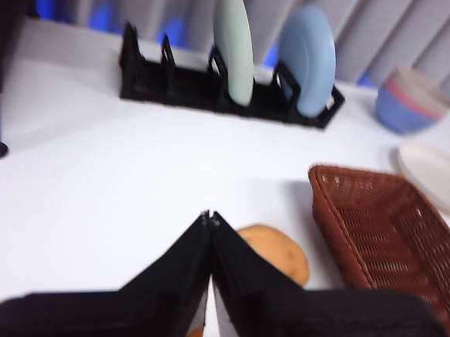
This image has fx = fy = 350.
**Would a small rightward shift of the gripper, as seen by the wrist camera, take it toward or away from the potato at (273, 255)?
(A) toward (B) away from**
(A)

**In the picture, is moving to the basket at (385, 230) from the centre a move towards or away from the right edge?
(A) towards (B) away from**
(A)

